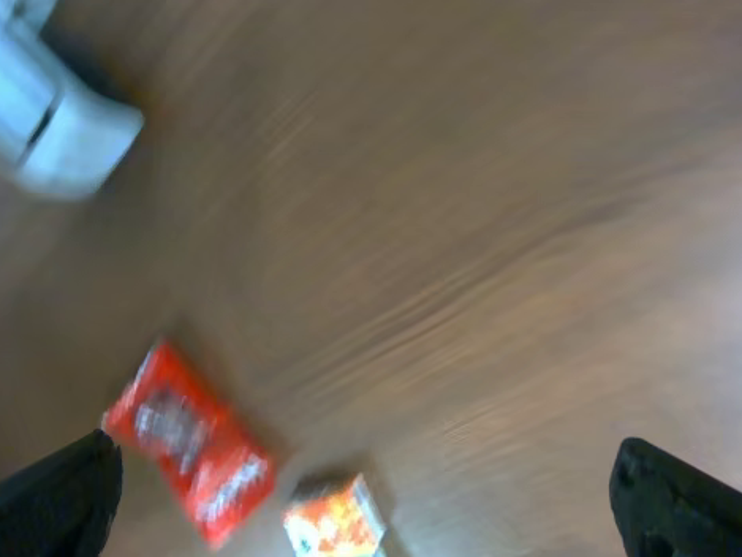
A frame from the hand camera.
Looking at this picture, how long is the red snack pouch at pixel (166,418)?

6.2 inches

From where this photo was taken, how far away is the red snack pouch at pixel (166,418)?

18.0 inches

